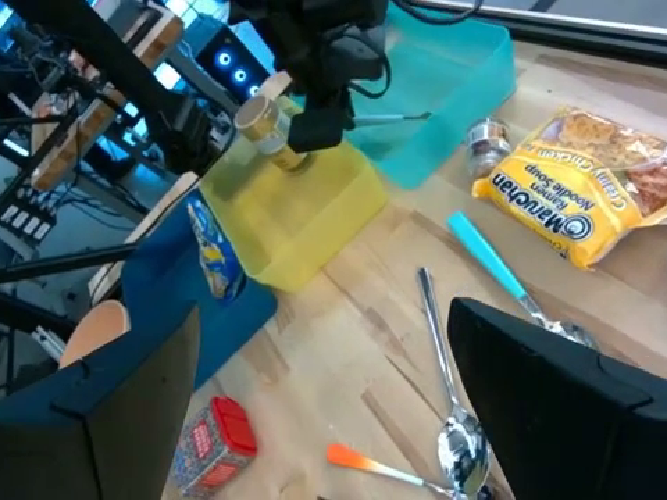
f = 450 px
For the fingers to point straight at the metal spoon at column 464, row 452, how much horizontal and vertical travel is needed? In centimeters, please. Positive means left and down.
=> (-11.9, 20.6)
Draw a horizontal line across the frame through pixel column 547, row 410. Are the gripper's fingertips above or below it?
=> above
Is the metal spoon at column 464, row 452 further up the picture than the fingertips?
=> no
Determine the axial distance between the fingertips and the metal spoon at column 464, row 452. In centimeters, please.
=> 16.5
